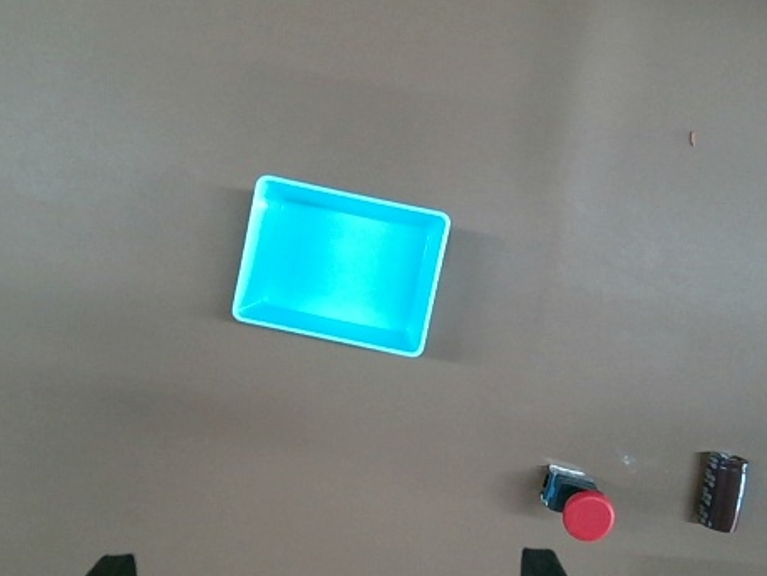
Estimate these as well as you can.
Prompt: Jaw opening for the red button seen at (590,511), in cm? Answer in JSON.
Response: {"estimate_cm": 3.8}

